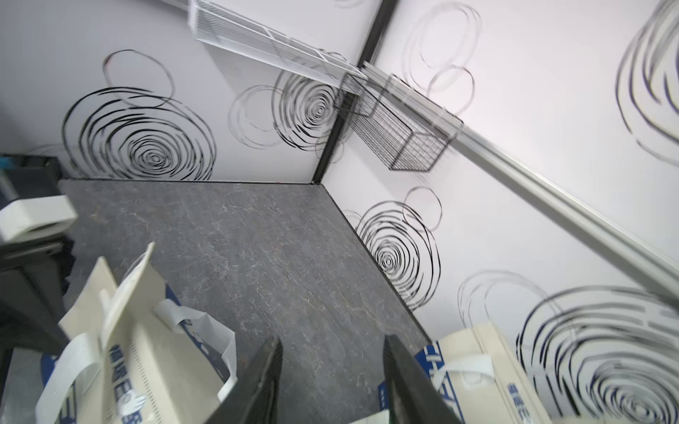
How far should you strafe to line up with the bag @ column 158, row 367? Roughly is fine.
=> Looks like 12cm to the left.
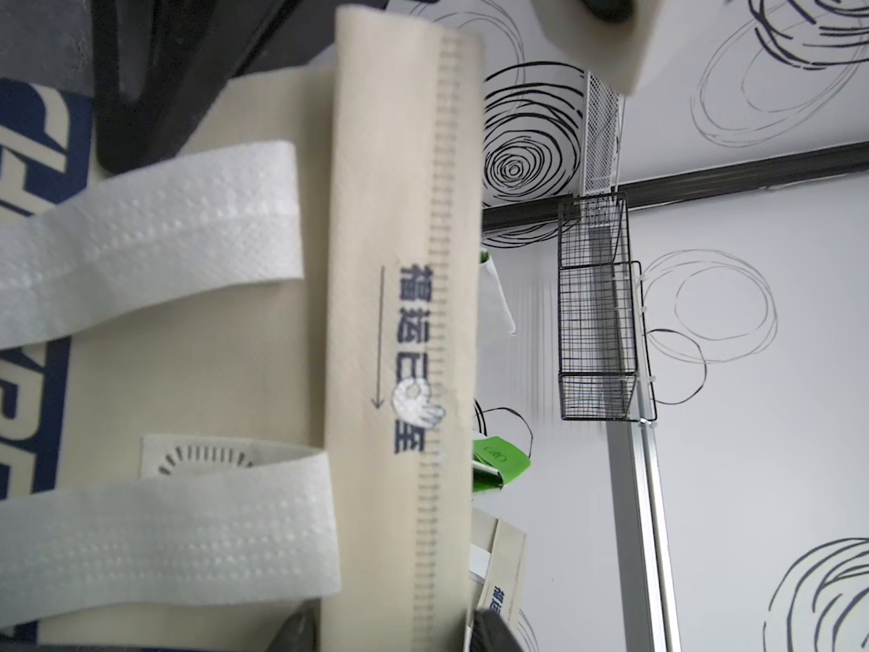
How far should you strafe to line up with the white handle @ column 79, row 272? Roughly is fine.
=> Looks like 6cm to the left.
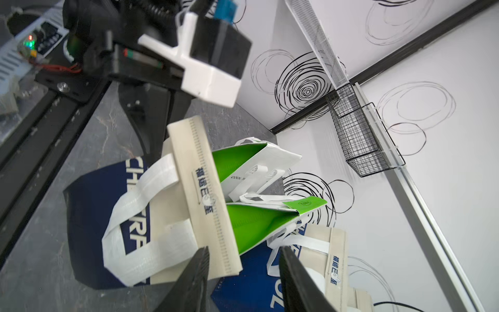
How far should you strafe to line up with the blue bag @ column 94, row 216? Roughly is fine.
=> Looks like 16cm to the left.
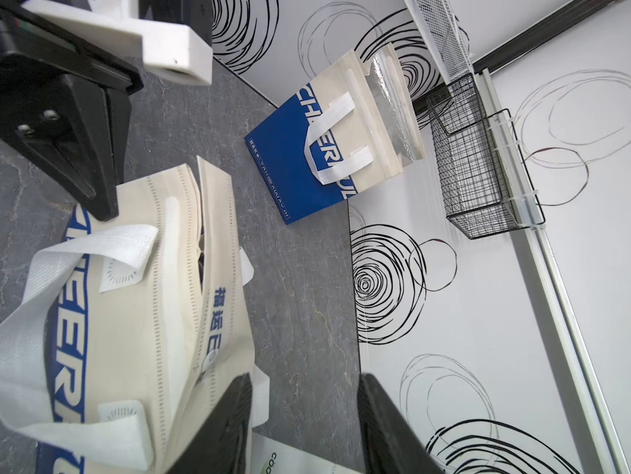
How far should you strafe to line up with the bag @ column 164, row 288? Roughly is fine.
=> Looks like 8cm to the left.
